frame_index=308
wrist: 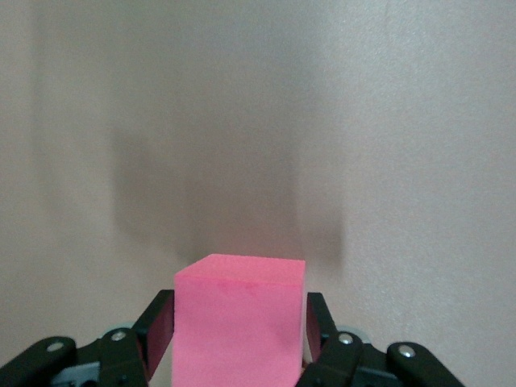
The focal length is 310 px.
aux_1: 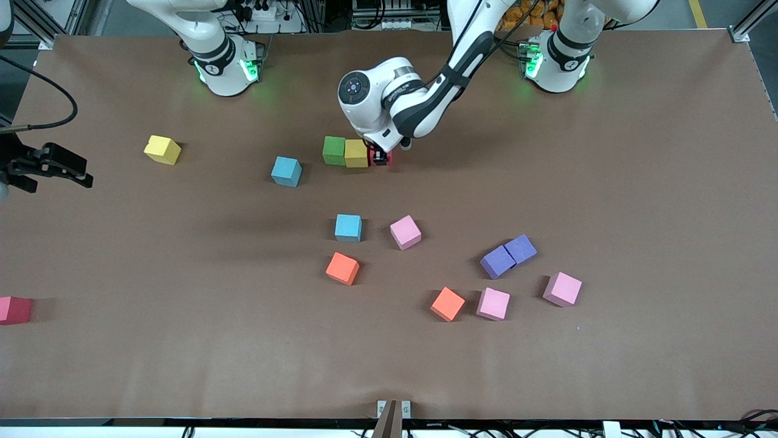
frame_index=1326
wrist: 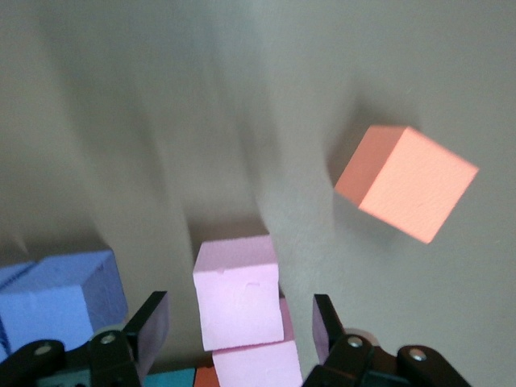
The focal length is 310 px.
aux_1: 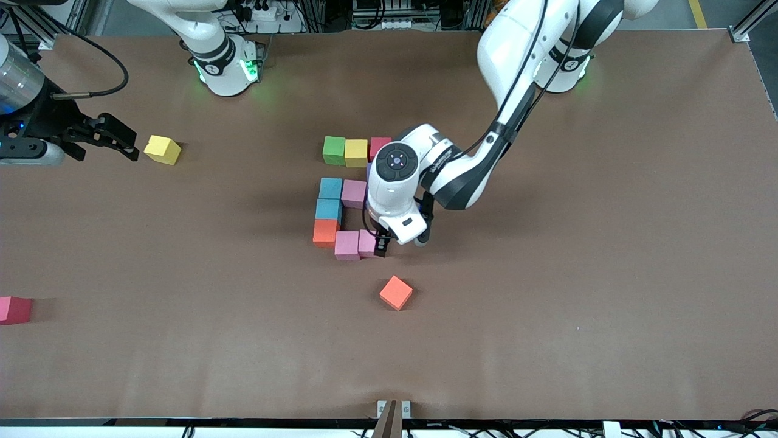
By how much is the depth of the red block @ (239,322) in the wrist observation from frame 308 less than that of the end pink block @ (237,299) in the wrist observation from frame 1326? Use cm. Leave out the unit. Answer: 6.5
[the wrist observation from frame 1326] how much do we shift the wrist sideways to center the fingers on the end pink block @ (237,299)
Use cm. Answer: 0.5 to the left
